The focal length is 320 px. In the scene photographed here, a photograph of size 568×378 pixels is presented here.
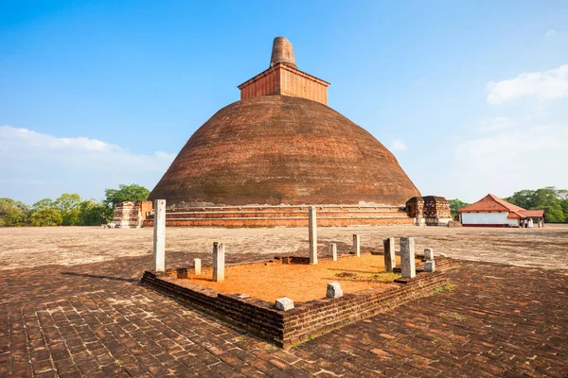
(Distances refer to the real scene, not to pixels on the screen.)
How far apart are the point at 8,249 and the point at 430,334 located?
1523 cm

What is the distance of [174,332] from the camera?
147 inches

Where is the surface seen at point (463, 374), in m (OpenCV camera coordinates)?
(1.51, 1.57, 2.68)

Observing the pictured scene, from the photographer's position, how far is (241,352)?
3188 millimetres

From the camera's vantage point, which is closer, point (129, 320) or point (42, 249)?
point (129, 320)

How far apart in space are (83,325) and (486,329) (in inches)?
191

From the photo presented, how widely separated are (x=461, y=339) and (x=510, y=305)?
1771mm

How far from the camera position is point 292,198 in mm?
26516

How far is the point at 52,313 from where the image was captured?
4.46m

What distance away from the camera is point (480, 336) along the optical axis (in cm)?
346

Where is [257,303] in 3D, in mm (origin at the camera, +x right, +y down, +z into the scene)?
(-323, 1426, 3945)

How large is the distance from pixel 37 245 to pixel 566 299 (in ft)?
58.9

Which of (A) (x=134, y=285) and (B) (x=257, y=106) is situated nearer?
(A) (x=134, y=285)

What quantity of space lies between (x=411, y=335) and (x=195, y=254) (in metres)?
8.05

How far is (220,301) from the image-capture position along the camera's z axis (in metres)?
4.40

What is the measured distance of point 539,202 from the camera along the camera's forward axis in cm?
6184

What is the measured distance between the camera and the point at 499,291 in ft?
17.4

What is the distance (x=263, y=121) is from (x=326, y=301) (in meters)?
29.2

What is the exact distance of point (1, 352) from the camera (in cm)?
324

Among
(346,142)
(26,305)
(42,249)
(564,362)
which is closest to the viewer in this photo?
(564,362)

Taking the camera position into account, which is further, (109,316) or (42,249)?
(42,249)

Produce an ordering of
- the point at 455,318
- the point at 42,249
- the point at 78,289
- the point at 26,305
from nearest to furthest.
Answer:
the point at 455,318, the point at 26,305, the point at 78,289, the point at 42,249

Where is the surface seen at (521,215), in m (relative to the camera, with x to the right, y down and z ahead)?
(24.39, 2.77, 32.72)
